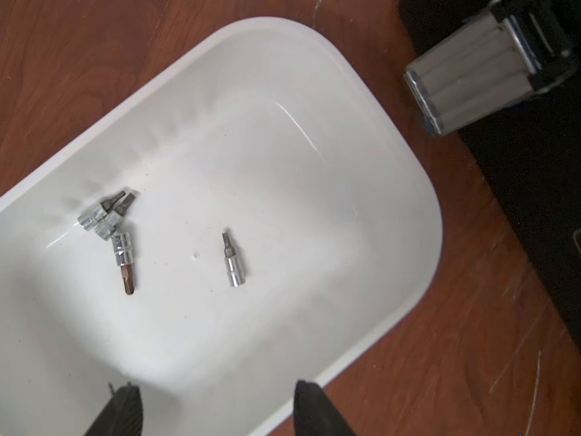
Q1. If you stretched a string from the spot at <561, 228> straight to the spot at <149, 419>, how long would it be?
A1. Around 10.6 in, point to point.

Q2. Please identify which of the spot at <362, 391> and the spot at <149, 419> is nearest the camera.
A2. The spot at <149, 419>, I think.

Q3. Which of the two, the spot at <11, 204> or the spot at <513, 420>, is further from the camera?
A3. The spot at <513, 420> is further away.

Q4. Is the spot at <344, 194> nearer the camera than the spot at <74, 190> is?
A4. No

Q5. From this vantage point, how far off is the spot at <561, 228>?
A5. Approximately 9.2 in.

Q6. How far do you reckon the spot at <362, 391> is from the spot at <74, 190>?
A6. 8.9 in

